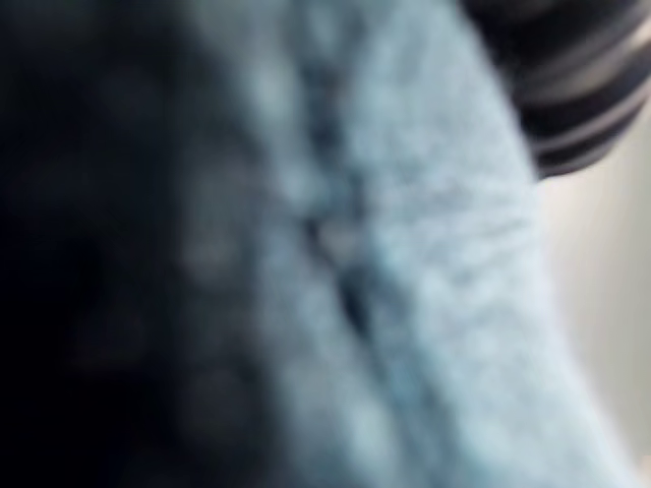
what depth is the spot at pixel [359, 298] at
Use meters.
Approx. 0.061 meters
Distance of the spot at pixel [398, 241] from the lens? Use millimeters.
Approx. 64 millimeters
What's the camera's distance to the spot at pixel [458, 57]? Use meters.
Approx. 0.069 meters
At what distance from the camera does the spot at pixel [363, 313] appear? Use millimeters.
Approx. 61 millimeters
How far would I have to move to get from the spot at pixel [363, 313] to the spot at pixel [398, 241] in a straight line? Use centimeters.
Approx. 1.7 centimeters
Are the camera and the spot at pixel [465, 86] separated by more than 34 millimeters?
Yes
